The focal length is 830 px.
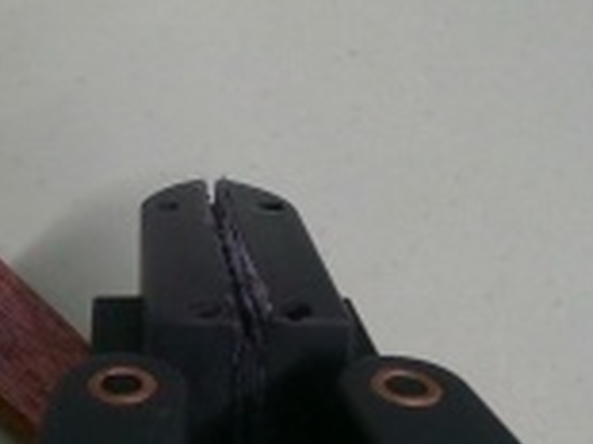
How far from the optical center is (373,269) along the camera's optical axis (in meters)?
0.138

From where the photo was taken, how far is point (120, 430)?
0.207 ft

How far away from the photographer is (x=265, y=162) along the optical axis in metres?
0.139

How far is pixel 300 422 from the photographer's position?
7.9 cm

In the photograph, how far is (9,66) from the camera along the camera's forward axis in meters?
0.126

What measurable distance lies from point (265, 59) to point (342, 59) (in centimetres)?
1.5

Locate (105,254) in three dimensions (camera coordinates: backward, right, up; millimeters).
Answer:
(-120, -28, -5)

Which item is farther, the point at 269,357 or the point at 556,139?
the point at 556,139

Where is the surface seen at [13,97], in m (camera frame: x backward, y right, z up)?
(-0.125, -0.044, 0.020)

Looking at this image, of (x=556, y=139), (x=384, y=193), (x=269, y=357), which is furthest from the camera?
(x=556, y=139)

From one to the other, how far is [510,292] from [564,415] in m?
0.021

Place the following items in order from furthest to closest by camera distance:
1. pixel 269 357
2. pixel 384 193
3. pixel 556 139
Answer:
pixel 556 139 → pixel 384 193 → pixel 269 357

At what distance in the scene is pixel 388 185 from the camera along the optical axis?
0.146 metres

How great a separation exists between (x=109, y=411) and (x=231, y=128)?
8.0 cm

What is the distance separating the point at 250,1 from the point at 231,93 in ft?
0.069

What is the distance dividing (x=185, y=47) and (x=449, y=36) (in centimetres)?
5.5

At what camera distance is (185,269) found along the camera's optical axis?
0.278ft

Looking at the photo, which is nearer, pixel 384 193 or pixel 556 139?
pixel 384 193

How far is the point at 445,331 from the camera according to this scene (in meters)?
0.139

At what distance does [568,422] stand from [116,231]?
7.7 centimetres

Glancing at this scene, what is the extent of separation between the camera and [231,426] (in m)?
0.078

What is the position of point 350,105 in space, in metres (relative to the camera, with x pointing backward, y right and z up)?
(-0.151, 0.009, 0.021)
